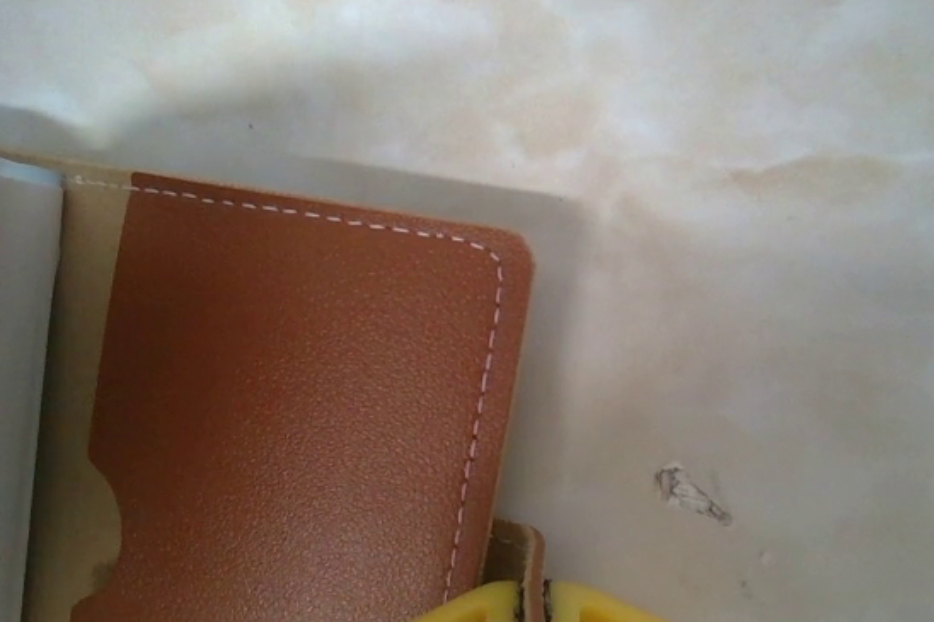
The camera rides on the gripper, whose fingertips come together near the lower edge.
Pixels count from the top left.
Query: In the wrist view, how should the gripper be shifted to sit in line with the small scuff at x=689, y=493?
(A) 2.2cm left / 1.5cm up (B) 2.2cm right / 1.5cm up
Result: B
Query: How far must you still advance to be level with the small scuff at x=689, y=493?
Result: 1.0cm
